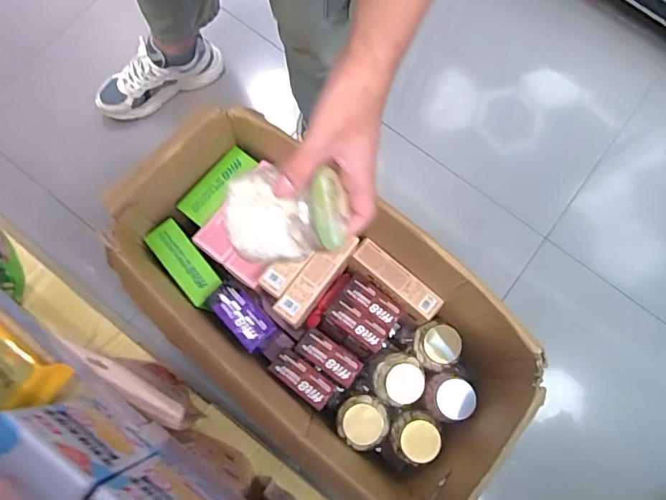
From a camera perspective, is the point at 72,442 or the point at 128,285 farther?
the point at 128,285

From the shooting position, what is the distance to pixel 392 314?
2.625 feet

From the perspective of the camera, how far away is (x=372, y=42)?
371 millimetres

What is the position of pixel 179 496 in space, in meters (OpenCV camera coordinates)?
(-0.145, 0.231, 0.454)

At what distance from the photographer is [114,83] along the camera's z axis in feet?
3.498

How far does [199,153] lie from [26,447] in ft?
1.617

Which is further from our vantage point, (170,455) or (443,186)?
(443,186)

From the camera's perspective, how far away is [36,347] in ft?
1.805

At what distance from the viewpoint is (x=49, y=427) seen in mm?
408

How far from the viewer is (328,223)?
1.352 ft

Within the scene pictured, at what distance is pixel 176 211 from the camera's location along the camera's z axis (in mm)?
765

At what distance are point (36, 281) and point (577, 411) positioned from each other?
2.316 metres

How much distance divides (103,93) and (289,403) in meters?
0.792

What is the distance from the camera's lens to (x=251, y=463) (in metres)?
0.842

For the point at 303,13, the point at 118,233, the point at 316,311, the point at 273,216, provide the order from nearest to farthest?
1. the point at 273,216
2. the point at 303,13
3. the point at 118,233
4. the point at 316,311

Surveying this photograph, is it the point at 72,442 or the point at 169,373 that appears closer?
the point at 72,442

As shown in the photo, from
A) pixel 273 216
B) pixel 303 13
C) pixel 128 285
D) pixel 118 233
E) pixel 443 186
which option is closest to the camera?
pixel 273 216

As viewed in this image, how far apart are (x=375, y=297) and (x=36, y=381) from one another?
1.599ft

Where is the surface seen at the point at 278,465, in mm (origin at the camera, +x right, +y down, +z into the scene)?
(-96, 379, 850)

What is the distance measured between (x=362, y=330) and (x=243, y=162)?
333 millimetres

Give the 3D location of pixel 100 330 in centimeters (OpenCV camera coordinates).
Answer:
(-42.9, 14.7, 89.2)

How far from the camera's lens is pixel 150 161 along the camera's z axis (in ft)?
2.181

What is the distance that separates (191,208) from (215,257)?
8.9 cm
